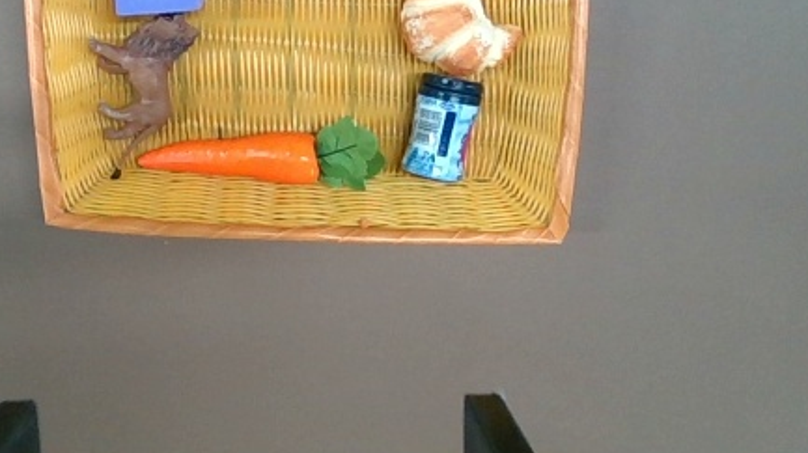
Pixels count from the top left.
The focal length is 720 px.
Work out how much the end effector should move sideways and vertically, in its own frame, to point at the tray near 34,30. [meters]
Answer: left: 0.171 and up: 0.099
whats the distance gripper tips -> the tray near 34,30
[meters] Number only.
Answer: 0.401
